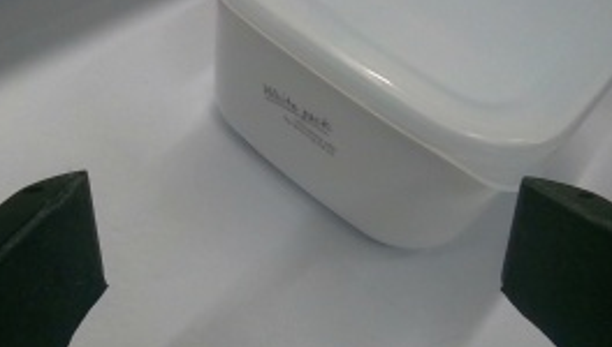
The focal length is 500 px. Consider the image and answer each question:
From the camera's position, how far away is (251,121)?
173 mm

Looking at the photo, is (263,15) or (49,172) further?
(49,172)

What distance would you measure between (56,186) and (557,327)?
9.2 centimetres

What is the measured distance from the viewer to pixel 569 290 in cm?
8.6

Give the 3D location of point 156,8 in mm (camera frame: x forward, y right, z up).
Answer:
(225, -67, 73)

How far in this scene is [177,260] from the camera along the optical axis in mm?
154

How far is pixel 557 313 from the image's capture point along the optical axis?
0.291ft

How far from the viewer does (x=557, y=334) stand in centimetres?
8.9

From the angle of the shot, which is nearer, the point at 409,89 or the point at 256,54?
the point at 409,89

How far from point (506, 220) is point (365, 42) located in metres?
0.10

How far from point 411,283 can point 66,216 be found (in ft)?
0.38

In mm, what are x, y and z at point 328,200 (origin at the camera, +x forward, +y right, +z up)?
(172, 7, -9)

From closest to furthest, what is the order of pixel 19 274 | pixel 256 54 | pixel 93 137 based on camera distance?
1. pixel 19 274
2. pixel 256 54
3. pixel 93 137

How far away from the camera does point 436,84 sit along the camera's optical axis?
126 mm

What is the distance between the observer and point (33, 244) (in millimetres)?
75

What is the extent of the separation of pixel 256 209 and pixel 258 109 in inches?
1.32

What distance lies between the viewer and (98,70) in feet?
0.64

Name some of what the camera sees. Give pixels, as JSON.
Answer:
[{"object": "container", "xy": [427, 63]}]
